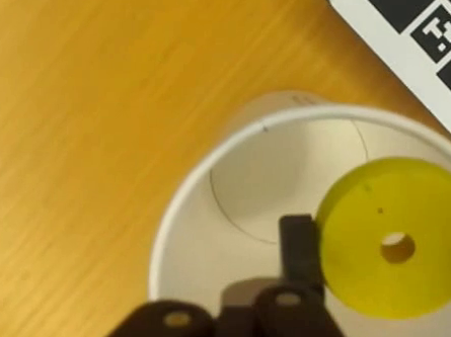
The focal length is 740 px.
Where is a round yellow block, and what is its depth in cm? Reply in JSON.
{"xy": [397, 218], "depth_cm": 16.0}
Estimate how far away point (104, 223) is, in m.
0.292
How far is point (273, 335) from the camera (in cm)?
11.5
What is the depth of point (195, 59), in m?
0.276
